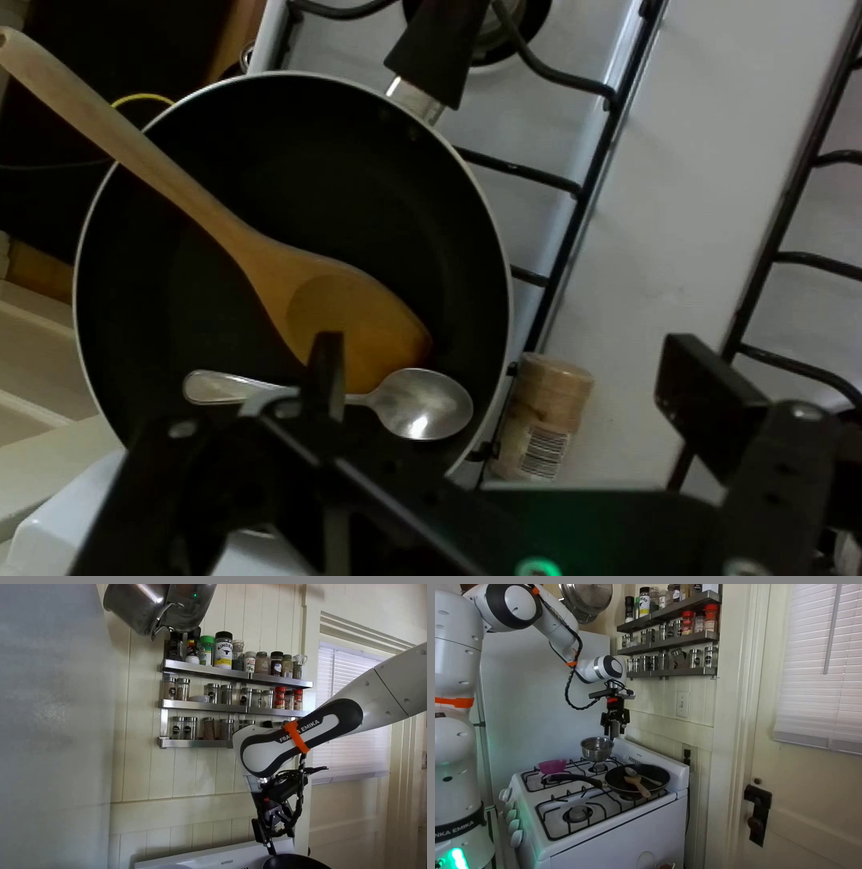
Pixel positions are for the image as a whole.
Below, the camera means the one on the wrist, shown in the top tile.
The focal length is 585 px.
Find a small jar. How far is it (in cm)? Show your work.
Position in the image: (541, 417)
Edge pixels: (505, 412), (575, 432)
Apparent size = sqrt((575 - 505)**2 + (432 - 412)**2) = 73 px
Actual size ~ 4.2 cm
Distance from the camera = focal length * actual size / apparent size = 585 * 4.2 / 73 = 33.7 cm
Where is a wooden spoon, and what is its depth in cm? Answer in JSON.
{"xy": [321, 297], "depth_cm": 34.4}
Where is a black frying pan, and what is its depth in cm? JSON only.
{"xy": [321, 144], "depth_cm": 36.2}
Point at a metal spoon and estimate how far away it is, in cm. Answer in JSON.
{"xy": [424, 403], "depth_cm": 34.0}
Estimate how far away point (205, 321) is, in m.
0.387
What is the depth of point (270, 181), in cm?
37.5
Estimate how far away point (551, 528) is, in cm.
8.8
